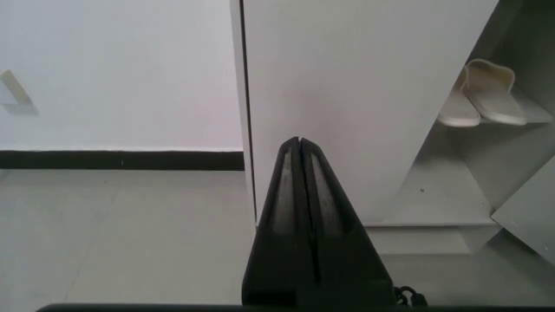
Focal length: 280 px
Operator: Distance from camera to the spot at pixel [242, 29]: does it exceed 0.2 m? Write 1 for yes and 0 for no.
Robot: 1
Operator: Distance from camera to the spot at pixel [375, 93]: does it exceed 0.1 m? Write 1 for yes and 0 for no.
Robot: 1
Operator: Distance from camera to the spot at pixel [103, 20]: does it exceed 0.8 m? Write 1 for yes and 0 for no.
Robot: 0
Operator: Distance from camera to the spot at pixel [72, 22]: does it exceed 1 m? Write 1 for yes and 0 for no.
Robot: 0
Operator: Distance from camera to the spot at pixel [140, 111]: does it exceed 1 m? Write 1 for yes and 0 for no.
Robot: 0
